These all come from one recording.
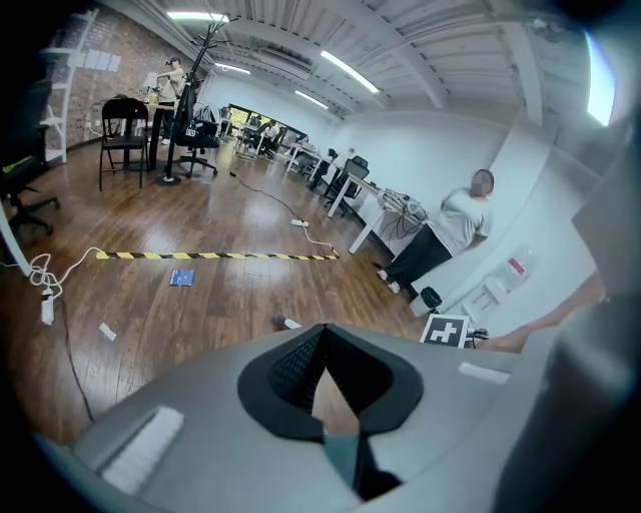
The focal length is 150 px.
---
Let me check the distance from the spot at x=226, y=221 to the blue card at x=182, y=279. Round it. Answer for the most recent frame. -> 0.65 meters.
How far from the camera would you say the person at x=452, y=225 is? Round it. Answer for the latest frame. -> 1.05 meters.
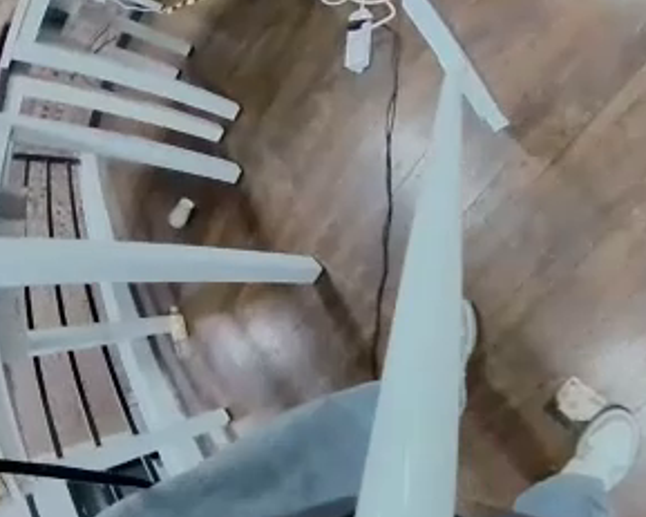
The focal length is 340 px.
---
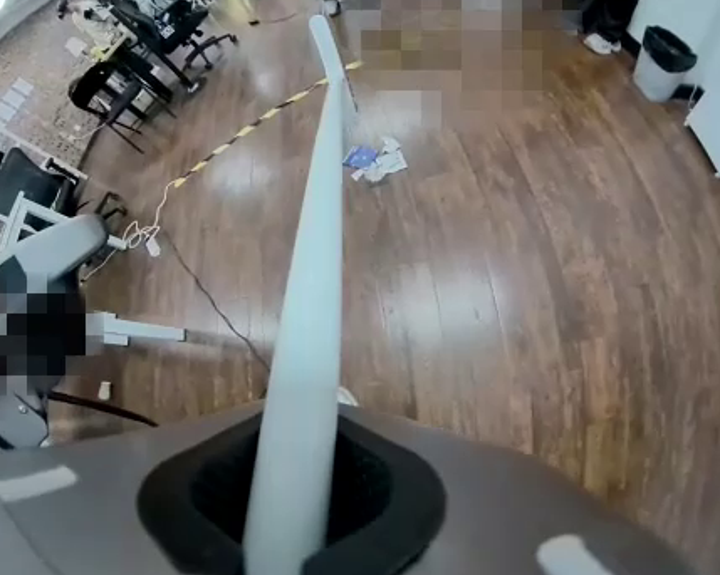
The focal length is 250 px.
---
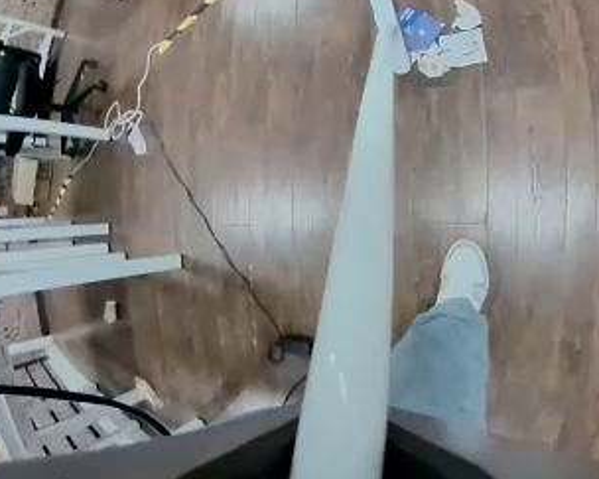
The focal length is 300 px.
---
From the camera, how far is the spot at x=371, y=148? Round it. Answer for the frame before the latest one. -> 0.94 meters.
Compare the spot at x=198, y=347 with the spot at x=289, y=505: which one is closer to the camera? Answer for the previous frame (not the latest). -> The spot at x=289, y=505.
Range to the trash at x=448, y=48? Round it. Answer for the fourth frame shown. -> 0.57 meters.
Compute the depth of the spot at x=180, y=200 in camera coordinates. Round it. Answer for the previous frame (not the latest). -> 1.18 meters.
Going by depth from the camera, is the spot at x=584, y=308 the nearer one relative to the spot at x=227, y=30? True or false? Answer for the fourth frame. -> True.
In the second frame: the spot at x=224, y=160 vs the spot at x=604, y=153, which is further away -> The spot at x=224, y=160.
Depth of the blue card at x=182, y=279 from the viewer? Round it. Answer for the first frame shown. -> 0.63 meters.
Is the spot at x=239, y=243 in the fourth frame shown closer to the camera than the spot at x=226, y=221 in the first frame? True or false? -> True.
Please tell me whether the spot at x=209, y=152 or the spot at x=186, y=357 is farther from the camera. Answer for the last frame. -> The spot at x=186, y=357.
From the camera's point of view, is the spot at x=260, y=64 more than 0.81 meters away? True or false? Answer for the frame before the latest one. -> True.
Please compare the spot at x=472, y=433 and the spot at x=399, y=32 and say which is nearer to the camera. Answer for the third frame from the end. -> The spot at x=472, y=433.
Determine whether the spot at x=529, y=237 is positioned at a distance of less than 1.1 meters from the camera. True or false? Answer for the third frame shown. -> True.
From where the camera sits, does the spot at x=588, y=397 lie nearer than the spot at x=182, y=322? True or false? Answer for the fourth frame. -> True.
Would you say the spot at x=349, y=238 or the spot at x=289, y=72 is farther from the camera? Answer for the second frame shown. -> The spot at x=289, y=72.
